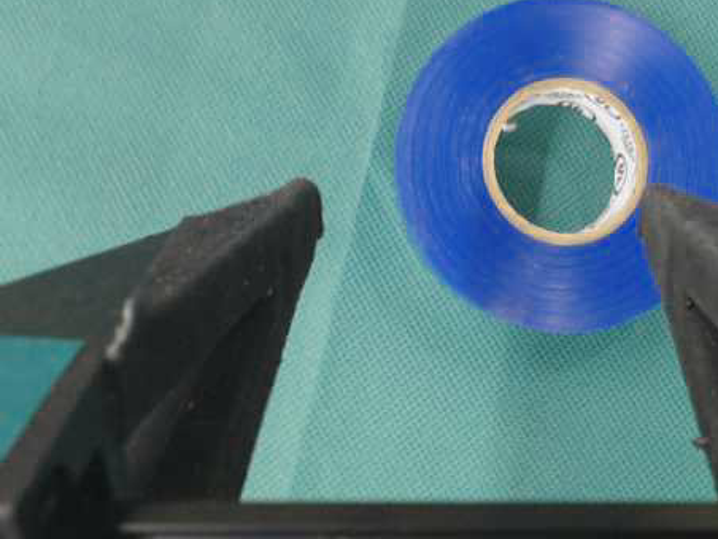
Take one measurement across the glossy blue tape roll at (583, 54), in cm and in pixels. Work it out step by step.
True span ≈ 7.4 cm
Edge pixels: (467, 298), (647, 23)
Span in pixels = √((647 - 467)² + (298 - 23)²) = 329 px
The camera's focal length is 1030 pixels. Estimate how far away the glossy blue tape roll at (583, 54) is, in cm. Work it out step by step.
Distance from the camera = focal length × true span / span in pixels = 1030 × 7.4 / 329 = 23.2 cm
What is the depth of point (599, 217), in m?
0.24
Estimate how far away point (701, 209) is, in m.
0.14
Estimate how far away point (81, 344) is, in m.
0.09
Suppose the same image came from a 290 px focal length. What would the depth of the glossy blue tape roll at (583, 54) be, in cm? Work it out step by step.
Distance from the camera = focal length × true span / span in pixels = 290 × 7.4 / 329 = 6.5 cm
